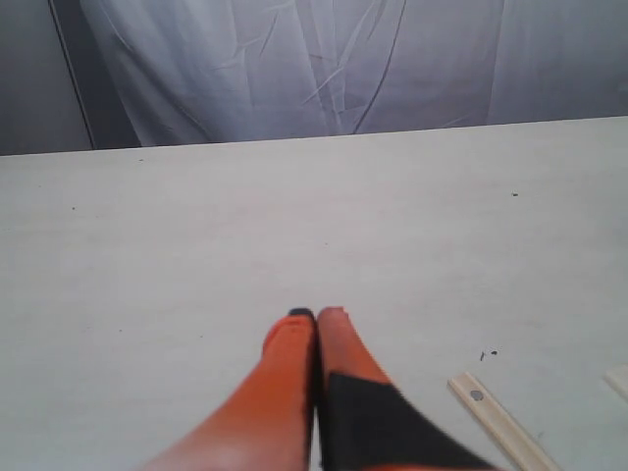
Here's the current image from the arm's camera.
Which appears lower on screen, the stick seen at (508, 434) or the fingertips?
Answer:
The stick seen at (508, 434).
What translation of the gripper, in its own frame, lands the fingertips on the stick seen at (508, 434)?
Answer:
11.6cm right; 15.4cm down; 12.7cm forward.
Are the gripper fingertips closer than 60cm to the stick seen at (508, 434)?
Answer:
Yes.
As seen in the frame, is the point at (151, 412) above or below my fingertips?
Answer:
Below.
